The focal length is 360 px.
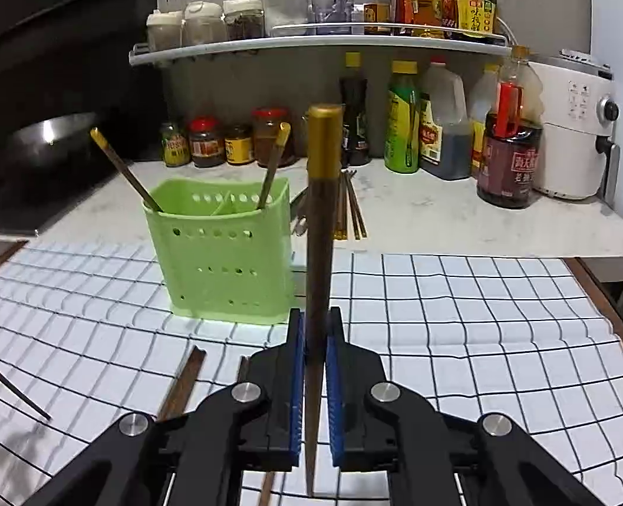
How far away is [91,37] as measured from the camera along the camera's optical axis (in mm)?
684

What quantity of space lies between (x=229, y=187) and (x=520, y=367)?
35.7cm

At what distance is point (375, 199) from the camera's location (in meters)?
0.638

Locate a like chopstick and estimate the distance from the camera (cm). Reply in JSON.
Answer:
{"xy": [322, 205], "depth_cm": 7.2}

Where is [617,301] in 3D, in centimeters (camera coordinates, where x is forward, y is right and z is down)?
(51.8, 59.7, 10.7)

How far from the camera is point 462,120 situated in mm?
660

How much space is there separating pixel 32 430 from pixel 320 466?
0.266 m

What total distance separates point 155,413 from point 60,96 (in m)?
0.962

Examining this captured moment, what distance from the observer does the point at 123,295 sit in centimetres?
41.4

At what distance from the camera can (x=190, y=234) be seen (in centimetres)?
33.0

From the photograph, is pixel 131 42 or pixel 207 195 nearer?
pixel 207 195

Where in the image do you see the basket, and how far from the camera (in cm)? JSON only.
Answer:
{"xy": [220, 247], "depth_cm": 33.3}

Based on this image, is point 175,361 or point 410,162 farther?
point 410,162

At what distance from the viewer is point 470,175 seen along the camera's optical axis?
0.726 meters

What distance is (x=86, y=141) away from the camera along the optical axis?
713 mm

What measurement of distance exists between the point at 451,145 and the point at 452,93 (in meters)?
0.110

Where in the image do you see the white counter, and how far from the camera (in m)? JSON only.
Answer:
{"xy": [456, 223], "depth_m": 0.556}

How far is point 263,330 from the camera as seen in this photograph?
0.365m

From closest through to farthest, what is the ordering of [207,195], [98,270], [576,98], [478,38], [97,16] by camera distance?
1. [207,195]
2. [98,270]
3. [576,98]
4. [478,38]
5. [97,16]

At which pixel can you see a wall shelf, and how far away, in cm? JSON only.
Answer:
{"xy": [308, 40], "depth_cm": 59.3}

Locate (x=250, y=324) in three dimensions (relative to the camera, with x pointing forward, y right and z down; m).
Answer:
(0.373, -0.063, 0.076)
